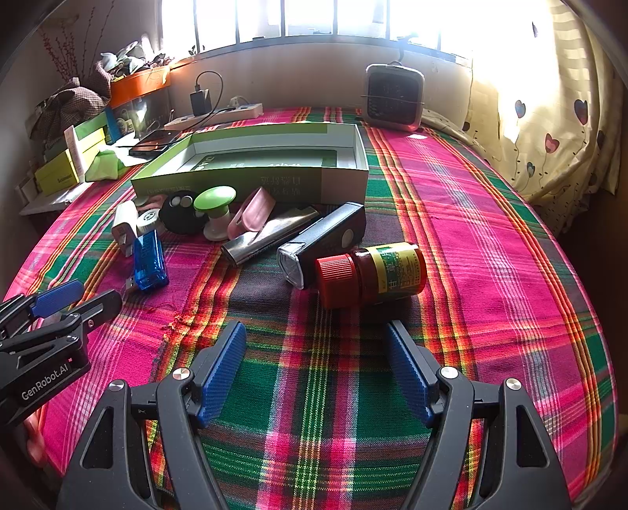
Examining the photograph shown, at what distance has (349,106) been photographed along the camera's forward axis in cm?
54.7

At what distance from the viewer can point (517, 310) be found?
124 millimetres

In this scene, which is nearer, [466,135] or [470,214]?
[470,214]

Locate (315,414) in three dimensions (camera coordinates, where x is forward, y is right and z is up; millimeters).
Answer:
(94, 2, -68)

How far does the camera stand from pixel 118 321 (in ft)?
0.40

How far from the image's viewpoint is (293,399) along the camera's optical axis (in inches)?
3.89

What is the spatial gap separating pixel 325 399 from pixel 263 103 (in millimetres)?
714

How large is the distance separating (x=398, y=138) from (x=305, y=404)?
41.1 cm

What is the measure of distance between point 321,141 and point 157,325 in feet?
0.93

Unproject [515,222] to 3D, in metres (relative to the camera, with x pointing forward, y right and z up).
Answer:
(0.195, 0.226, 0.045)

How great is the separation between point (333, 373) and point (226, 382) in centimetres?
5.1

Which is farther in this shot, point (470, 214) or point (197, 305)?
point (470, 214)

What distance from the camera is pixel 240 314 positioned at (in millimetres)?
132

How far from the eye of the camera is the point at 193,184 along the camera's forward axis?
0.20 meters

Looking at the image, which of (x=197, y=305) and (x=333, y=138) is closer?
(x=197, y=305)

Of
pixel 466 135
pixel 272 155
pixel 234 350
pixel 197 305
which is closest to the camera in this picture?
pixel 234 350

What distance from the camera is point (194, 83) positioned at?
0.53 m

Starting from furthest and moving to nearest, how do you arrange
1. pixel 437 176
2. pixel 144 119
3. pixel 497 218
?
1. pixel 144 119
2. pixel 437 176
3. pixel 497 218

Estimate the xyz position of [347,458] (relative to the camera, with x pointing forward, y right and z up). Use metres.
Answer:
(0.078, 0.015, -0.085)

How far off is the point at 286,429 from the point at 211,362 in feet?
0.15

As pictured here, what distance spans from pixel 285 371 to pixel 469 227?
7.62 inches

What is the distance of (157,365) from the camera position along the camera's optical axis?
0.11 meters

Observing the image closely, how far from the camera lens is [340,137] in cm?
28.8
